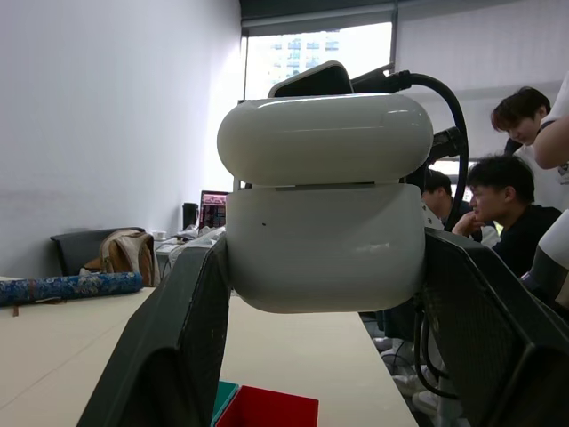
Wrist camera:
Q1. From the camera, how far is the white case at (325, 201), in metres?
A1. Its depth is about 0.090 m.

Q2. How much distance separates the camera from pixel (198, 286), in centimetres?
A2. Depth: 7.1 cm.

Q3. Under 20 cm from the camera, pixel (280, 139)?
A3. yes

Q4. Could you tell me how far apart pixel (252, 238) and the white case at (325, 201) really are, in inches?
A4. Close to 0.8 in.

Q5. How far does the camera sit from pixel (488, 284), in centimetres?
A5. The camera is 6.5 cm from pixel (488, 284).

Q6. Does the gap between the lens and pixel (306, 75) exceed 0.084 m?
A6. yes

